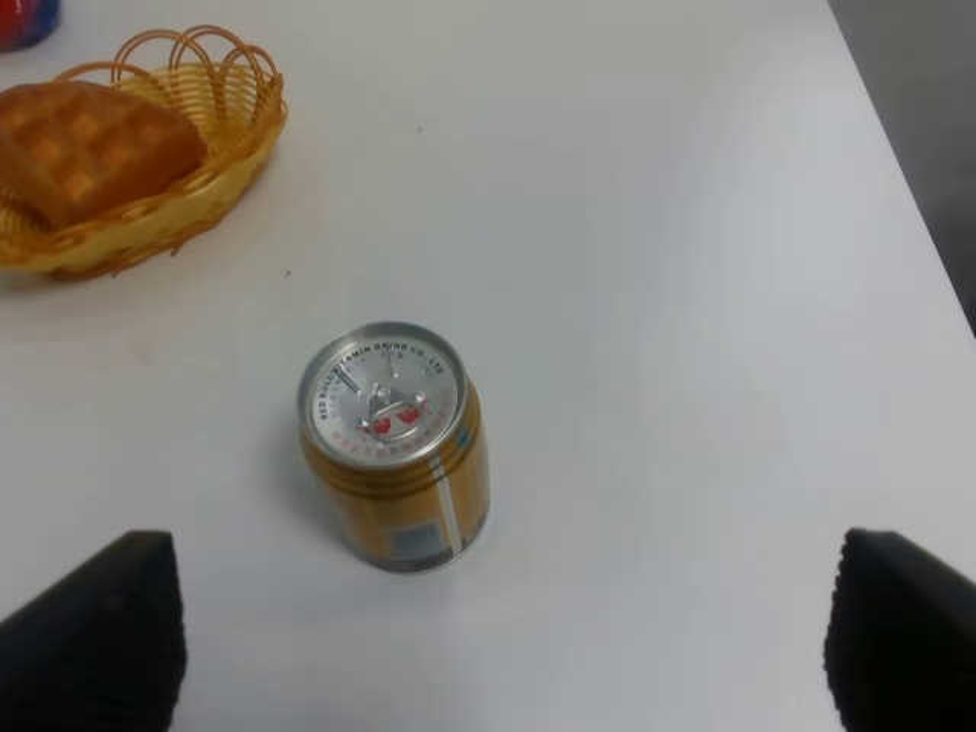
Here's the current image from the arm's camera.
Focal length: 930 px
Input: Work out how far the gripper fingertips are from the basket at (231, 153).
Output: The distance from the fingertips to the basket at (231, 153) is 379 millimetres.
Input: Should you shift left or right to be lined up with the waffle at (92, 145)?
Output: For alignment with the waffle at (92, 145), the direction of travel is left.
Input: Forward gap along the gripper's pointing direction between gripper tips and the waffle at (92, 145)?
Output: The waffle at (92, 145) lies ahead of the gripper tips, along the gripper axis, by 359 millimetres.
